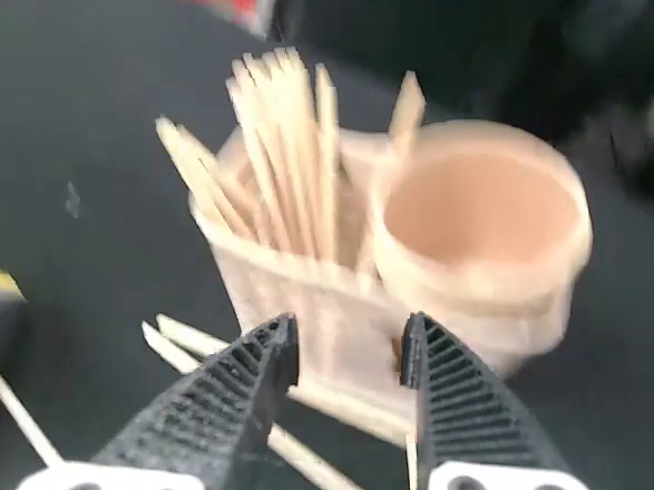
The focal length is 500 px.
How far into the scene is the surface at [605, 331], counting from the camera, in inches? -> 12.9 inches
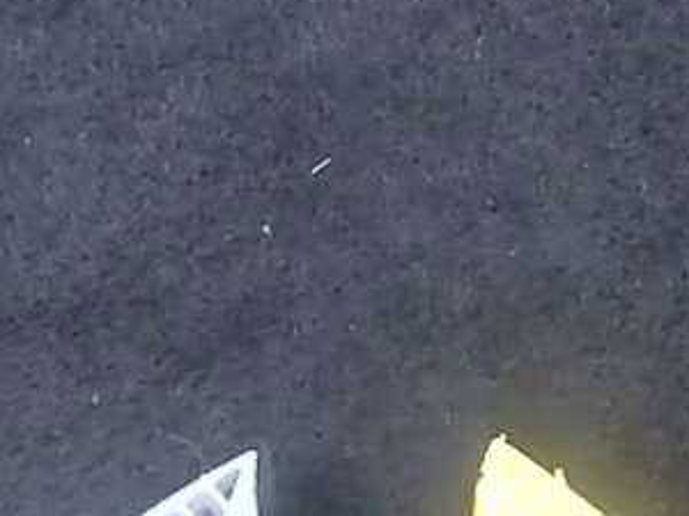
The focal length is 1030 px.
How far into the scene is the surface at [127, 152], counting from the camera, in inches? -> 5.9 inches
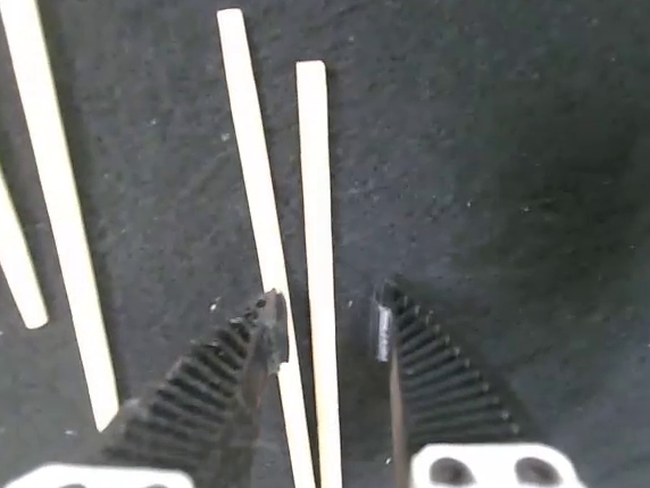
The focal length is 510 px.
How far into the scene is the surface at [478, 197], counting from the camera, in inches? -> 4.8 inches
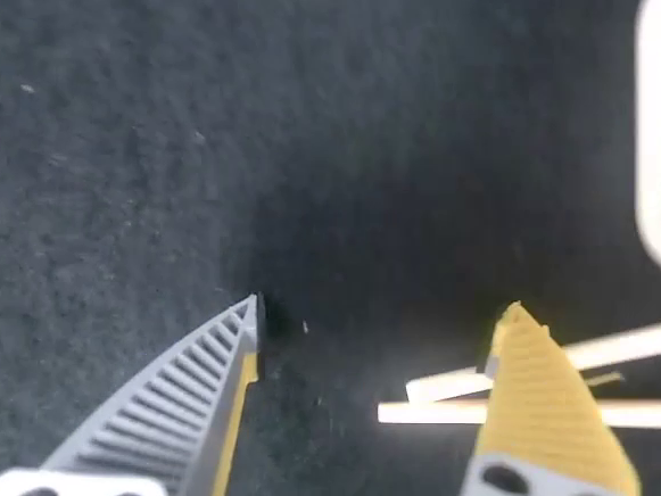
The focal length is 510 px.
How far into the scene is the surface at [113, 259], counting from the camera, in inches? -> 5.3 inches
